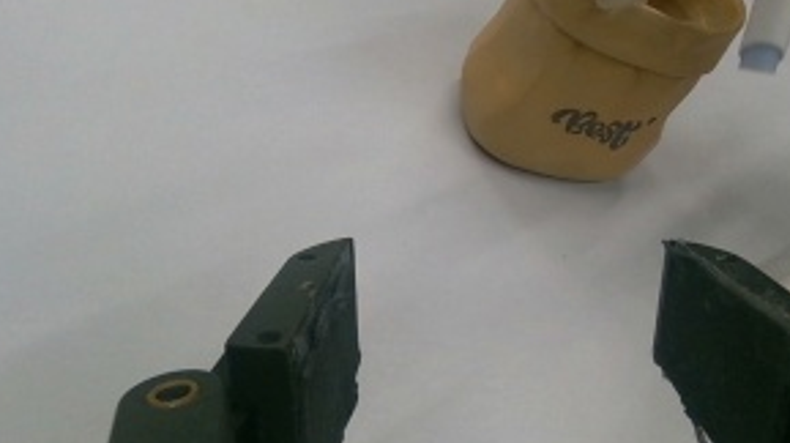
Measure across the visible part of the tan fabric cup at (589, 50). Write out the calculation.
Actual size ≈ 7.1 cm
Opposite edges: (507, 1), (675, 102)
Size in pixels = √((675 − 507)² + (102 − 1)²) = 196 px
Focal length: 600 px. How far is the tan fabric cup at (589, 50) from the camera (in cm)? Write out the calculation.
Distance = focal length × actual size / size in pixels = 600 × 7.1 / 196 = 21.7 cm
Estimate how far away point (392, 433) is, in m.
0.162
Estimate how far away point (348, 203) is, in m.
0.204
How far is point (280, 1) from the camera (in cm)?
25.4
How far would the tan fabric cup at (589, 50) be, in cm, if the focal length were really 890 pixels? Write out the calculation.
Distance = focal length × actual size / size in pixels = 890 × 7.1 / 196 = 32.2 cm
